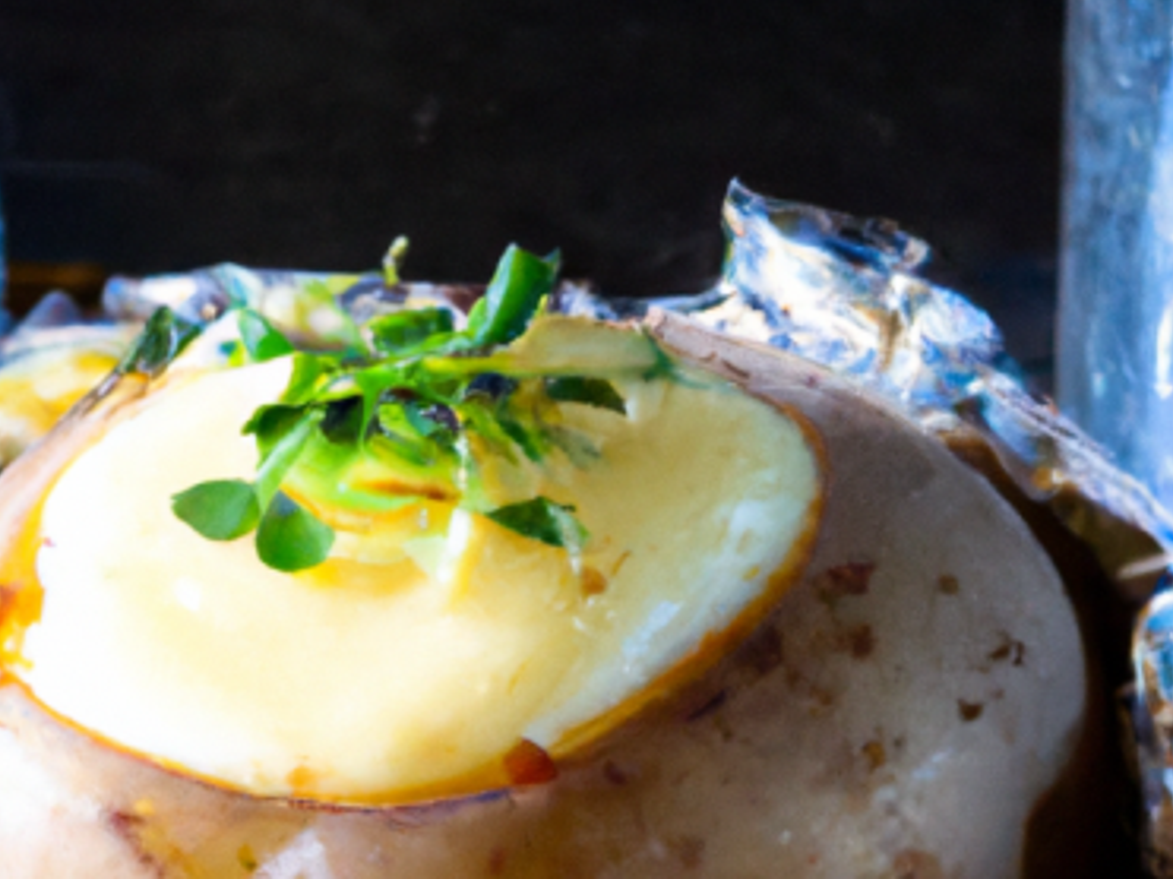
Question: What's the end-to-end length of the yellow cheese at (406, 624) (centimeters)?
Answer: 6.4

